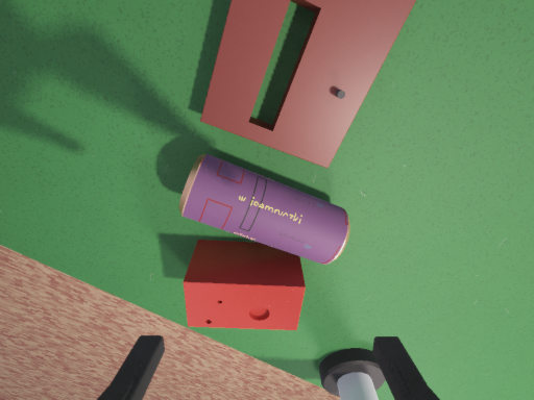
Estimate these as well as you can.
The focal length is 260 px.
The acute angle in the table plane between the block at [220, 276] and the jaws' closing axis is 4 degrees.
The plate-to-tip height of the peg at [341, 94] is 0.008 metres.
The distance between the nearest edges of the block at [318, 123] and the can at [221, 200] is 0.022 metres.
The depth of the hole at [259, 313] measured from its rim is 0.005 metres.
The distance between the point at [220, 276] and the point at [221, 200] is 0.076 metres.
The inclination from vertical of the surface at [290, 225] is 70 degrees.
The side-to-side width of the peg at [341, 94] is 0.005 metres.
